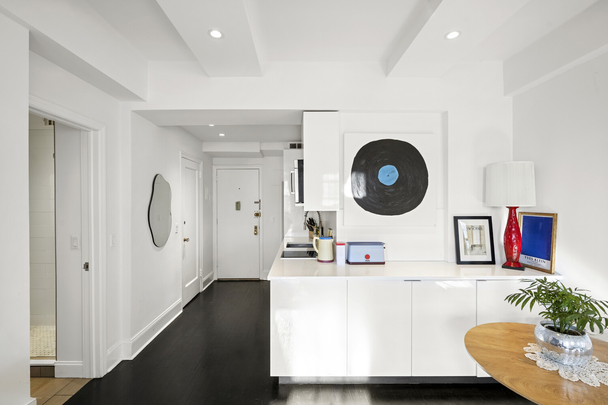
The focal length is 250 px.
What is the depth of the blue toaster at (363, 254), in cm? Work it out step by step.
Endpoints: (346, 252), (384, 253)
Real size ≈ 35.8 cm
Apparent size = √((384 - 346)² + (253 - 252)²) = 38 px
Depth = focal length × real size / apparent size = 250 × 35.8 / 38 = 235.5 cm
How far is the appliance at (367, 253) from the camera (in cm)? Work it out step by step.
Endpoints: (346, 253), (383, 253)
Real size ≈ 35.7 cm
Apparent size = 383 - 346 = 37 px
Depth = focal length × real size / apparent size = 250 × 35.7 / 37 = 241.2 cm
